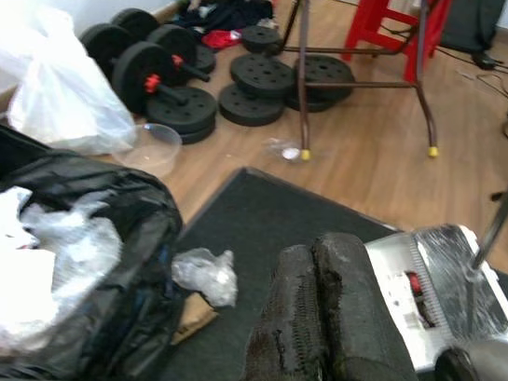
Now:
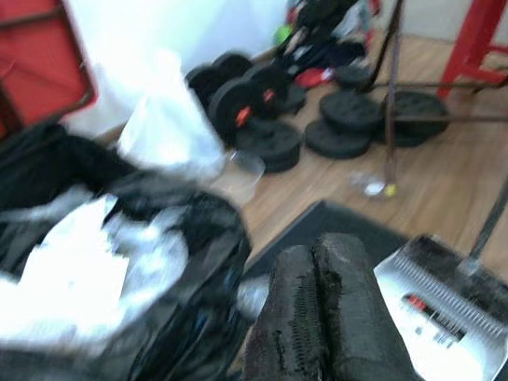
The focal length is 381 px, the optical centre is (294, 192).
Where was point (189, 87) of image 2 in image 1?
[87, 51]
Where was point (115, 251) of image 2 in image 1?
[36, 246]
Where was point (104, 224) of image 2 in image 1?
[21, 216]
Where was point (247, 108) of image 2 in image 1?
[155, 75]
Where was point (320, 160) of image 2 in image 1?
[235, 128]
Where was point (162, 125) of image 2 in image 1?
[61, 96]
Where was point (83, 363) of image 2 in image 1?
[25, 360]
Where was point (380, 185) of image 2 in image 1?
[296, 150]
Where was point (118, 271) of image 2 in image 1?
[46, 263]
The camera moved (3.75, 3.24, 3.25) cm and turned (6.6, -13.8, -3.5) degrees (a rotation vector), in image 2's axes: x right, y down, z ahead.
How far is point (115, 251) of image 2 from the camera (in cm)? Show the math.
In image 1: (36, 246)
Lens distortion: small
With the camera's turn undone = (36, 246) rotated by (-6.6, 13.8, 3.5) degrees = (146, 271)
Disparity in x = 146 - 115 = 31 px
Pixels from centre = 146 - 294 = -148 px
Depth = (focal length * move right - pixels from centre * move ahead) / disparity = (381 * 3.75 - (-148) * 3.25) / 31 = (1428.75 - (-481)) / 31 = 1909.75 / 31 = 61.6 cm
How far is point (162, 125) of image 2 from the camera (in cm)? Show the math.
In image 1: (61, 96)
Lens distortion: small
With the camera's turn undone = (61, 96) rotated by (-6.6, 13.8, 3.5) degrees = (180, 139)
Disparity in x = 180 - 162 = 18 px
Pixels from centre = 180 - 294 = -114 px
Depth = (focal length * move right - pixels from centre * move ahead) / disparity = (381 * 3.75 - (-114) * 3.25) / 18 = (1428.75 - (-370.5)) / 18 = 1799.25 / 18 = 100.0 cm
